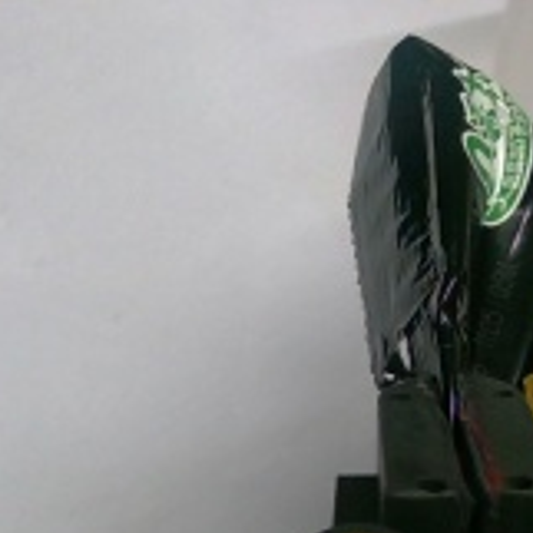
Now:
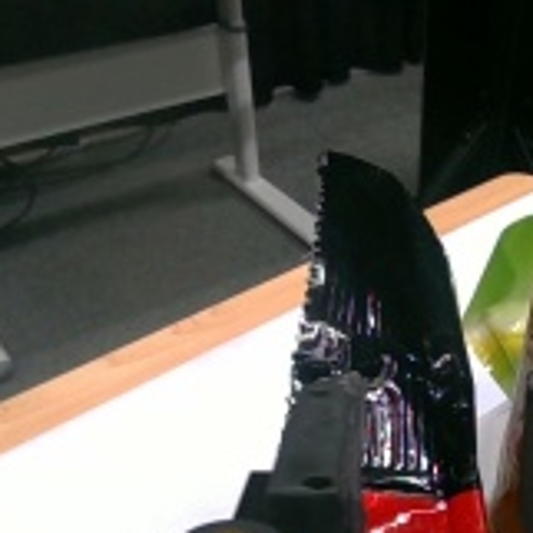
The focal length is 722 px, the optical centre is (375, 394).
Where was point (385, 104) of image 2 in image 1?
out of view
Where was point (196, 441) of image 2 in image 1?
out of view
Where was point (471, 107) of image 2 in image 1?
out of view
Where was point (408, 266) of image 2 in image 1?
moved
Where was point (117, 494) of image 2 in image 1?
out of view
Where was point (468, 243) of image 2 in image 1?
out of view
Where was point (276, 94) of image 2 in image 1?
out of view
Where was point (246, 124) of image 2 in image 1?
out of view
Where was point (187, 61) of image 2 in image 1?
out of view
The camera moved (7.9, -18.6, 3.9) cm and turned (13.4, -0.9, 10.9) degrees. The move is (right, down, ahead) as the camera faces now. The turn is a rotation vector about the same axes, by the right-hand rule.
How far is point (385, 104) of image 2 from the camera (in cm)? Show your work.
Same point in image 1: out of view, so can't triangulate
Depth ≈ 226.4 cm
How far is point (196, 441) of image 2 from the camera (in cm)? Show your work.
Same point in image 1: out of view, so can't triangulate
Depth ≈ 38.3 cm
